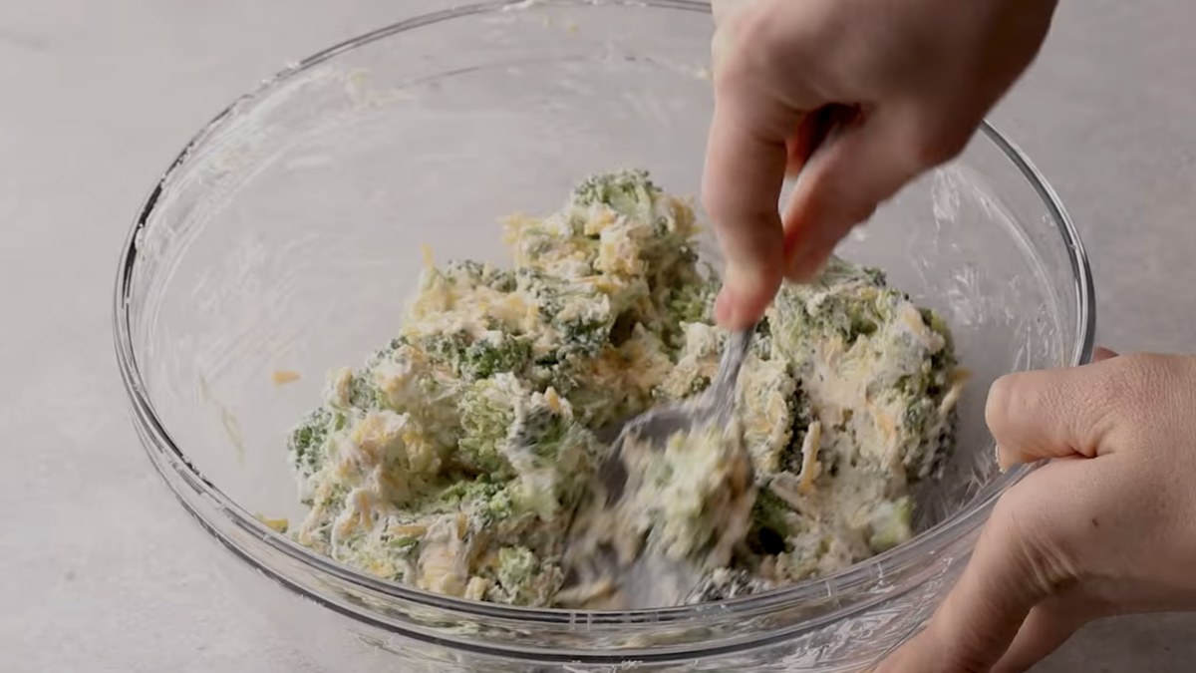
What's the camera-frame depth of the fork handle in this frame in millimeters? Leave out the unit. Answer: 450
